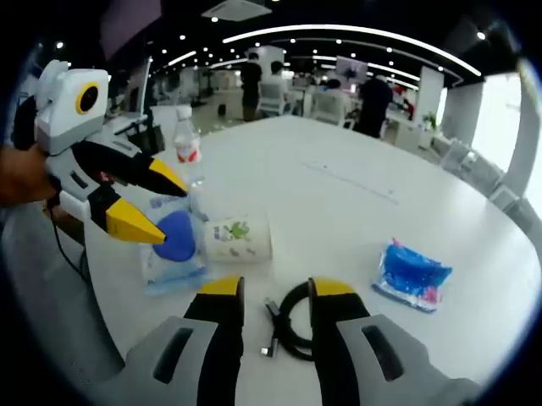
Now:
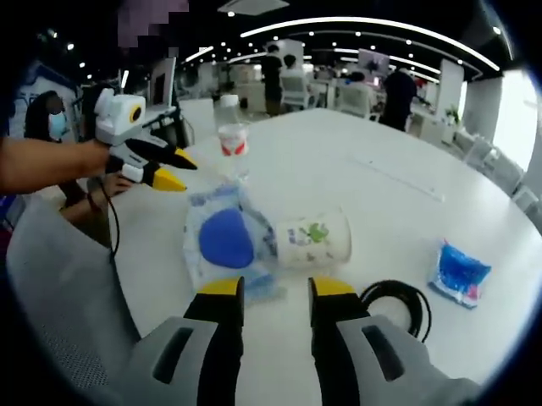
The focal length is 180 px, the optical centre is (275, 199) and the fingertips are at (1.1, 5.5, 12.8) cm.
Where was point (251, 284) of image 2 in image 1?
[188, 276]
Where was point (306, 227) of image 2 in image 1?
[230, 225]
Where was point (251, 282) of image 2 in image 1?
[189, 274]
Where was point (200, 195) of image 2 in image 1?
[158, 199]
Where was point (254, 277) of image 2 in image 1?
[191, 269]
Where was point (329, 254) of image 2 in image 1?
[250, 249]
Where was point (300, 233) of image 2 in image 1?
[224, 230]
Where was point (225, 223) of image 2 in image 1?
[175, 223]
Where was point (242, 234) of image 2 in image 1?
[188, 233]
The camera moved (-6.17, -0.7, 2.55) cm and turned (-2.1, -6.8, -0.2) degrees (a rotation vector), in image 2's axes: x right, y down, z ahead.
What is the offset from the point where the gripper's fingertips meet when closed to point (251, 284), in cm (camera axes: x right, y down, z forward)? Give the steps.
Match in image 1: (188, 276)
Lens distortion: too large to triangulate
Depth by eye ~ 18.9 cm
Right of the camera ~ -2.7 cm
Down from the camera ~ 9.8 cm
From the fingertips = (right, down, depth) - fingertips = (-2.7, 9.8, 18.9) - (1.1, 5.5, 12.8) = (-3.8, 4.3, 6.1) cm
Between the fingers? no
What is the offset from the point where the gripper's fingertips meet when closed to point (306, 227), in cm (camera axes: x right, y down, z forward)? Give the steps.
Match in image 1: (230, 225)
Lens distortion: small
Without the rotation = (230, 225) rotated by (2.1, 6.8, 0.2) degrees = (252, 218)
Parallax in x = 252 - 306 = -54 px
Pixels from centre = 252 - 275 = -23 px
Depth = (focal length * move right - pixels from centre * move ahead) / parallax = (180 * (-6.17) - (-23) * 2.55) / (-54) = (-1110.6 - (-58.65)) / (-54) = -1051.95 / (-54) = 19.5 cm
Right of the camera ~ 3.5 cm
Down from the camera ~ 3.0 cm
From the fingertips = (right, down, depth) - fingertips = (3.5, 3.0, 19.5) - (1.1, 5.5, 12.8) = (2.4, -2.5, 6.7) cm
Between the fingers? no
